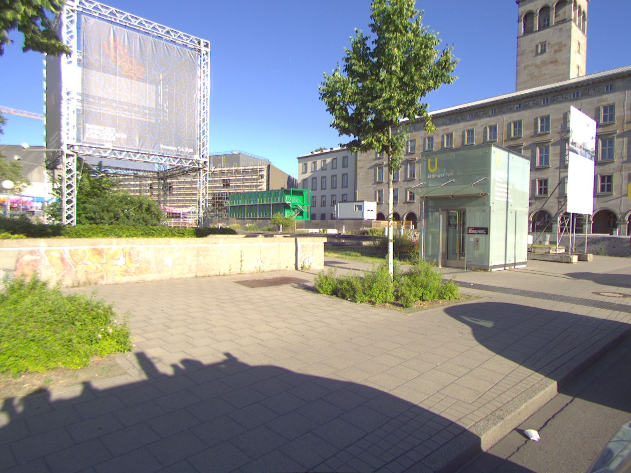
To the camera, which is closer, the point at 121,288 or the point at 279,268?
the point at 121,288

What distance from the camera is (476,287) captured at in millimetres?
9112

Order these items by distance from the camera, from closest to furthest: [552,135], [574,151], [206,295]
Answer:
[206,295], [574,151], [552,135]

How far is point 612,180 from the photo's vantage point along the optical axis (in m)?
47.0

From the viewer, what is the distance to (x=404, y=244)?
19.6m

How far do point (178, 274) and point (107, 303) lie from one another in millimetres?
2889

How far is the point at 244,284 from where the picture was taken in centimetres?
859

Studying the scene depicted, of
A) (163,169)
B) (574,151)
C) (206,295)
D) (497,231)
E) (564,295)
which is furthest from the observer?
(163,169)

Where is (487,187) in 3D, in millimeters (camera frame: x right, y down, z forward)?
(5869, -1616, 13252)

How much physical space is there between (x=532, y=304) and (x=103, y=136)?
14.2m

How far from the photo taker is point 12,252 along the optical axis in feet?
23.5

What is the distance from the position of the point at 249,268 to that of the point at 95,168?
389 inches

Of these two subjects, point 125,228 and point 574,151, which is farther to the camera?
point 574,151

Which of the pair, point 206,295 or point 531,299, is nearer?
point 206,295

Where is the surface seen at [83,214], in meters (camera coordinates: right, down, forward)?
(-8.81, -0.82, 14.99)

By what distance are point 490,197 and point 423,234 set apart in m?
2.81

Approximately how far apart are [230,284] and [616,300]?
26.1 ft

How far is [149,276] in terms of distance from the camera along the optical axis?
878 centimetres

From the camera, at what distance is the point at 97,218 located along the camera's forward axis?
47.8 ft

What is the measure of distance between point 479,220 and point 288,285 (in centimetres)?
811

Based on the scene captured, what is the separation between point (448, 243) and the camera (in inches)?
586

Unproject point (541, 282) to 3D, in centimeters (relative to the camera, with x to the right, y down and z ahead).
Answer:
(605, 117, 1041)

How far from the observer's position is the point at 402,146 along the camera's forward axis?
814 cm
